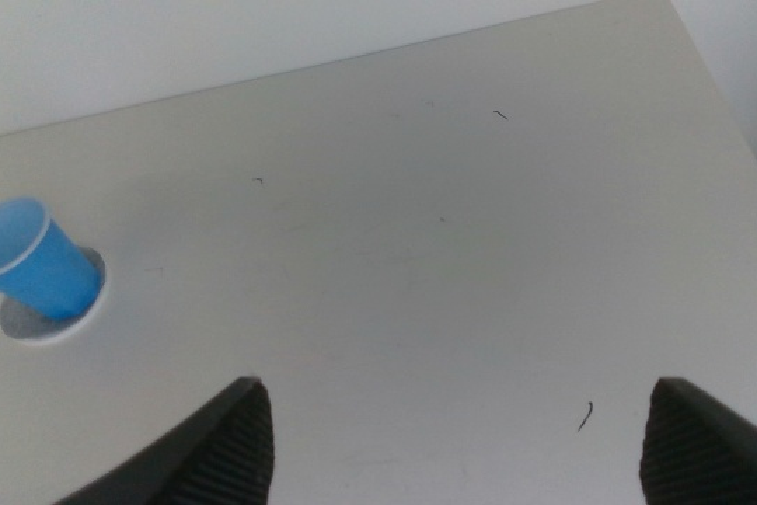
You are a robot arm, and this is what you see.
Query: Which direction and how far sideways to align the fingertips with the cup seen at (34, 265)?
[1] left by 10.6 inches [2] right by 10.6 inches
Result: 1
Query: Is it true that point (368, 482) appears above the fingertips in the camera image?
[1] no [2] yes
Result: 1
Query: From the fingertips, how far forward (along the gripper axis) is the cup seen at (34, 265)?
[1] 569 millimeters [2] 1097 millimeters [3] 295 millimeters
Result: 3
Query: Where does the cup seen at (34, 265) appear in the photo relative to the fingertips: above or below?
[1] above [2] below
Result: 1
